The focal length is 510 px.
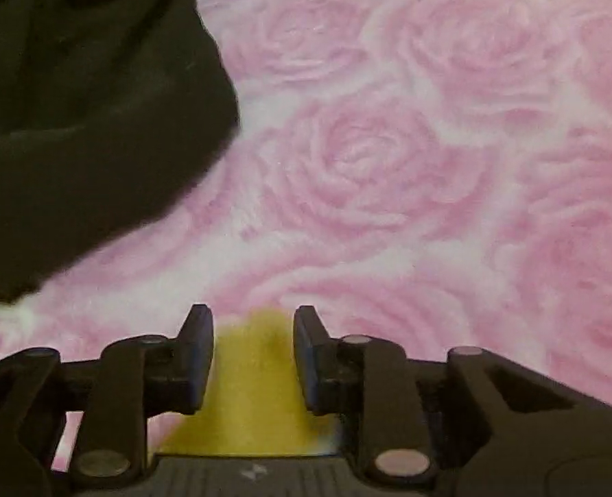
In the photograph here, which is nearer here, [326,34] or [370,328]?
[370,328]

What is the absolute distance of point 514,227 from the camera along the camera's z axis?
8.82 inches

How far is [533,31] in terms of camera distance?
289mm

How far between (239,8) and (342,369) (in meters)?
0.313

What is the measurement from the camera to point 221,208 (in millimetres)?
252

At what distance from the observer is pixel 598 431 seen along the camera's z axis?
68 millimetres

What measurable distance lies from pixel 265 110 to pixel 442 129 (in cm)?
9.7

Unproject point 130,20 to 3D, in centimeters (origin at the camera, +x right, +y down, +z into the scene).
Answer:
(-11.1, -14.5, 29.7)

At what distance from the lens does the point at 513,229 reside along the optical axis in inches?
8.81

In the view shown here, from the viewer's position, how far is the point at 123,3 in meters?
0.299

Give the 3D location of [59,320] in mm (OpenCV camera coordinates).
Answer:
(-117, 36, 229)

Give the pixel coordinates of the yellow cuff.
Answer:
(256,397)

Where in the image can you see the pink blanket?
(435, 112)

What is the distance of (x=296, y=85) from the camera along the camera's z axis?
0.958ft

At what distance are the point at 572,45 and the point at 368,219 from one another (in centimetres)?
18.2

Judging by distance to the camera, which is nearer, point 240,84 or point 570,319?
point 570,319

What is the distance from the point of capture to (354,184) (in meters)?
0.249

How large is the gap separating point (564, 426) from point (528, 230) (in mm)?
166
